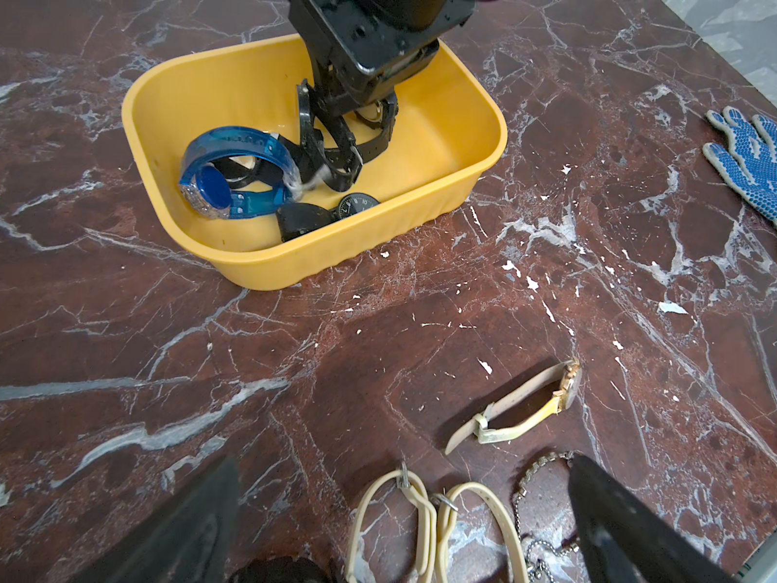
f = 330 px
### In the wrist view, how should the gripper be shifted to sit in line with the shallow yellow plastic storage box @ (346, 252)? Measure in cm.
Left: 4.3cm, up: 0.4cm

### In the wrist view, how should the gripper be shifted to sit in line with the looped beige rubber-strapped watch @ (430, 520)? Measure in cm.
Right: 1.4cm, down: 10.4cm

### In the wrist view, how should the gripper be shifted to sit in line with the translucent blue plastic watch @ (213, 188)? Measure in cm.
Left: 14.0cm, up: 4.3cm

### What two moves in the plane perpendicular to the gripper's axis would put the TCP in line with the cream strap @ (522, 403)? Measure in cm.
Right: 8.4cm, down: 8.7cm

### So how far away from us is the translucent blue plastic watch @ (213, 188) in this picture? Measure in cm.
23.7cm

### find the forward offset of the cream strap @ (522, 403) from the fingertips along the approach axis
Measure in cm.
11.3cm

